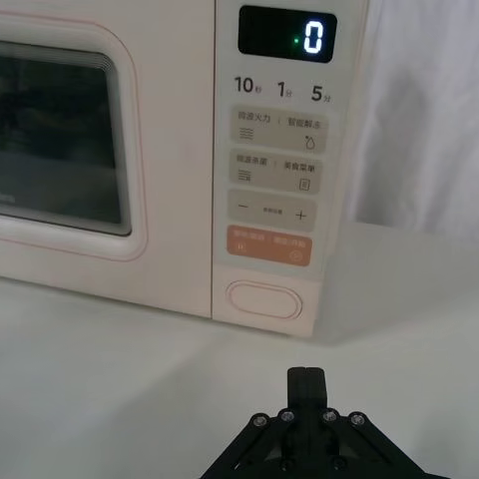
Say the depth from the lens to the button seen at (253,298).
Approximately 29.3 centimeters.

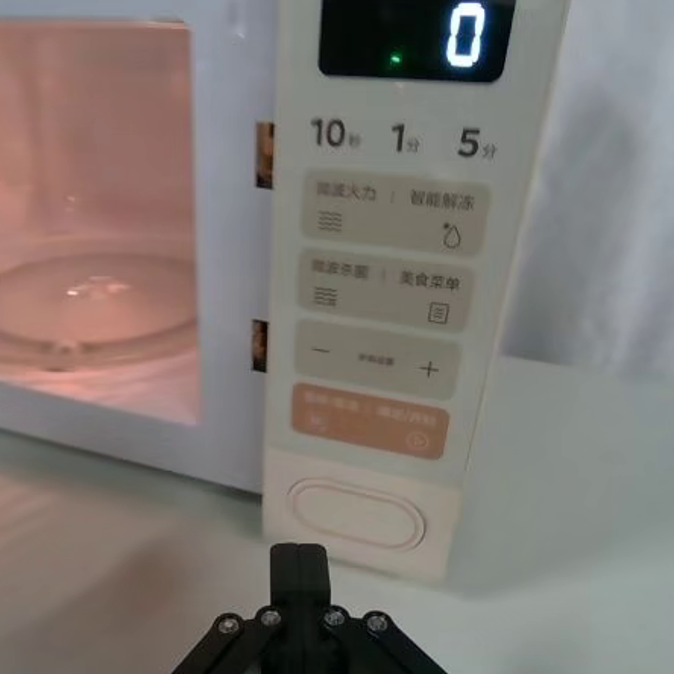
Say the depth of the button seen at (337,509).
Approximately 24.9 centimeters.

